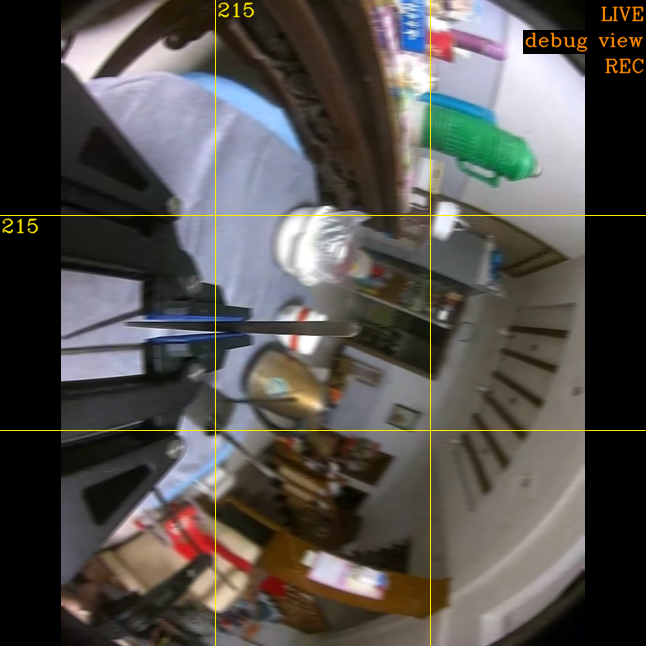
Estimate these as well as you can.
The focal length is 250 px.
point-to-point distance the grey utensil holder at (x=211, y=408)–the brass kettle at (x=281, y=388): 0.24 m
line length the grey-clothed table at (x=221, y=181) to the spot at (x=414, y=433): 5.24 m
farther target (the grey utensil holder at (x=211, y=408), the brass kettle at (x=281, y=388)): The brass kettle
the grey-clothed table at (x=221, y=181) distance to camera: 0.30 m
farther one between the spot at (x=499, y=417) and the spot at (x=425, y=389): The spot at (x=425, y=389)
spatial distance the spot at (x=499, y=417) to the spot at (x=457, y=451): 1.30 m
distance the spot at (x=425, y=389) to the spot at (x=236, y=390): 4.58 m
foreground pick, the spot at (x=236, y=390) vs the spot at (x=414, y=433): The spot at (x=236, y=390)
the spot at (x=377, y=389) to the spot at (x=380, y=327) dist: 1.28 m
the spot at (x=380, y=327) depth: 5.11 m
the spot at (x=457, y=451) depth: 3.40 m
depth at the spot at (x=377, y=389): 4.70 m
